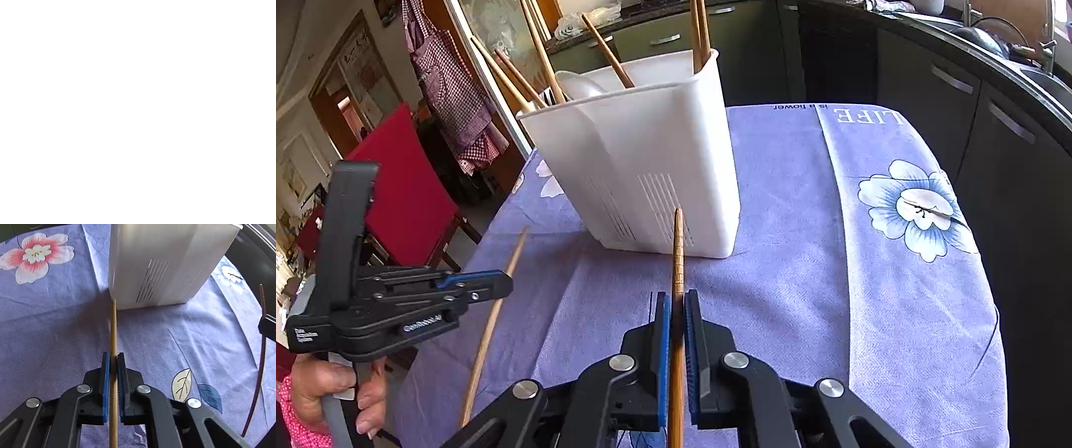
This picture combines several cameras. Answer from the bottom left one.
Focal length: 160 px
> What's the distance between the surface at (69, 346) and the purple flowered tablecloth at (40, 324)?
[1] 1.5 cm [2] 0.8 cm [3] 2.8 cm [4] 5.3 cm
[4]
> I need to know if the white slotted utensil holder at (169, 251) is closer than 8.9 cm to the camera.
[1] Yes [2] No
[2]
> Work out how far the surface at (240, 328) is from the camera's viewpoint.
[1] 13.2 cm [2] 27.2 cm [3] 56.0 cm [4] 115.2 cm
[2]
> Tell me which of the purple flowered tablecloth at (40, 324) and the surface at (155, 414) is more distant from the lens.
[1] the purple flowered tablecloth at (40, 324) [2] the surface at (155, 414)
[1]
